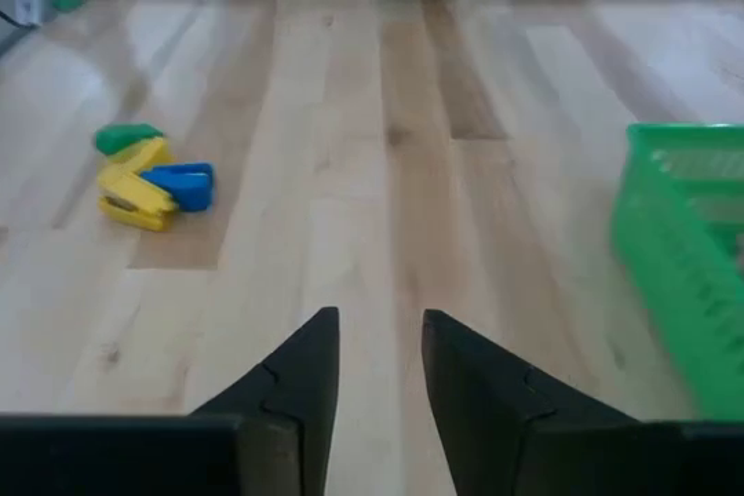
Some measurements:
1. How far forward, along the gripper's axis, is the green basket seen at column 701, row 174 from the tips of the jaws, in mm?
About 118 millimetres.
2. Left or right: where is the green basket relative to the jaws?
Right.
